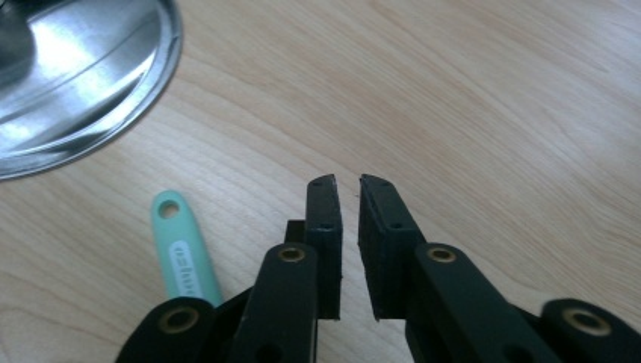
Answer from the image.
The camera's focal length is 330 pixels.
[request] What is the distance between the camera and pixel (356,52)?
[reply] Roughly 0.179 m.
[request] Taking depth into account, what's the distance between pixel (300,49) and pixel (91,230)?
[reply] 0.128 m
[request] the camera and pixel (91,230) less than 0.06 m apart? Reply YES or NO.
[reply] NO
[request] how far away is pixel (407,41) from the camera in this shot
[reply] 0.187 m.
